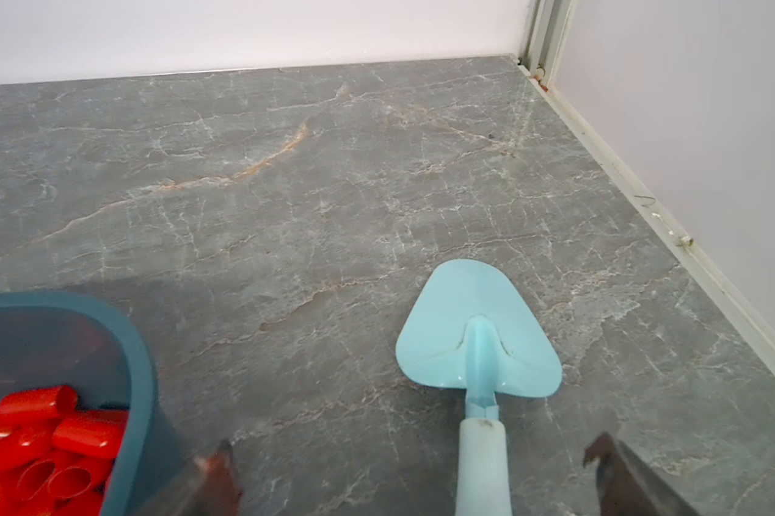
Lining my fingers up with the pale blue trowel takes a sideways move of 0.025 metres right.
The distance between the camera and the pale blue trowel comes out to 0.177 metres.
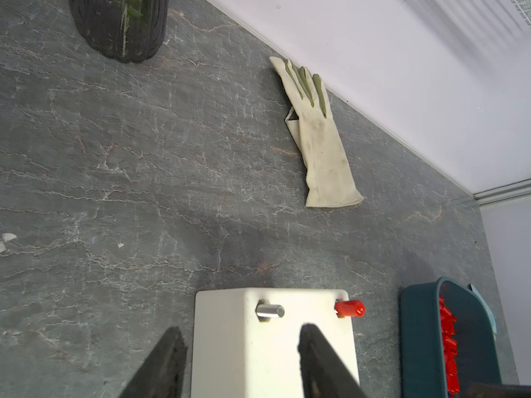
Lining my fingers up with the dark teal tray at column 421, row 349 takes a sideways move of 0.262 metres right.
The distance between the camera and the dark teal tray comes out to 0.372 metres.
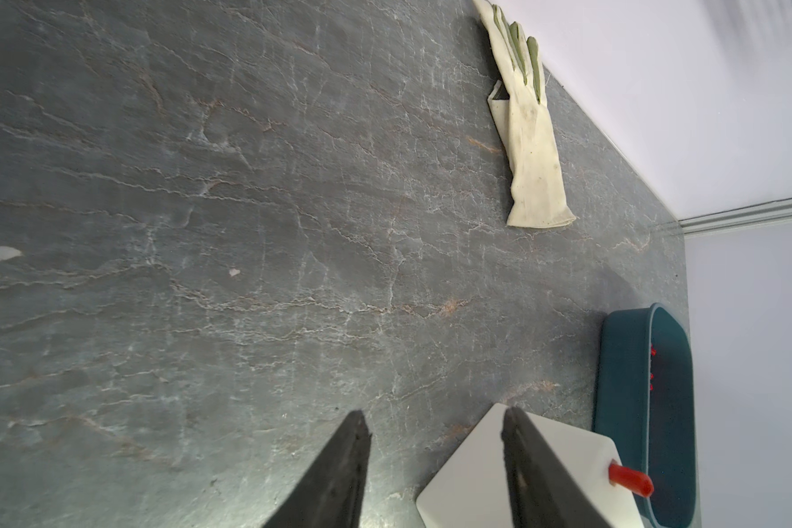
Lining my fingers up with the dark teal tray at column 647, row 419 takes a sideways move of 0.241 metres right.
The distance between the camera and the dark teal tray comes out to 0.333 metres.
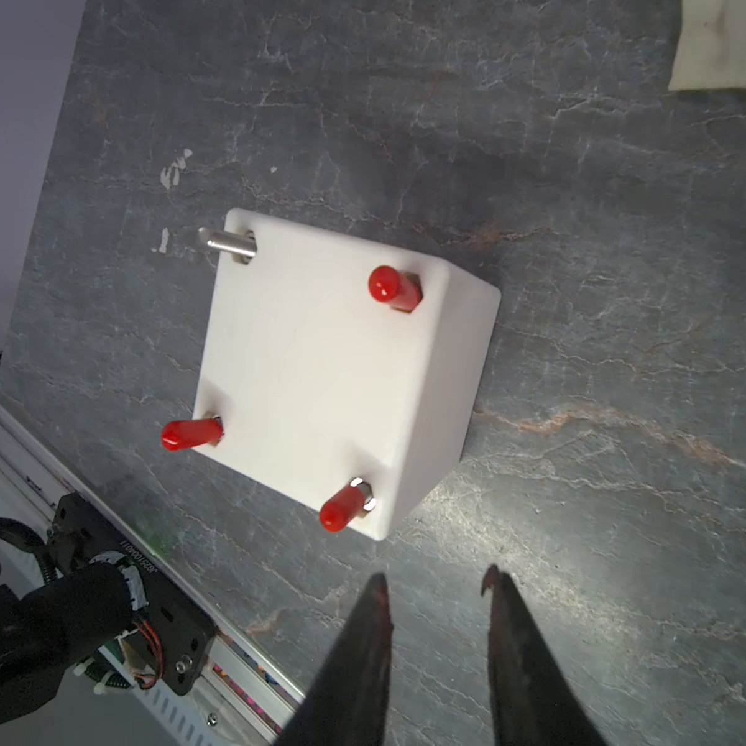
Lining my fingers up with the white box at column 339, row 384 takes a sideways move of 0.040 metres left.
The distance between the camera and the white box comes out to 0.171 metres.
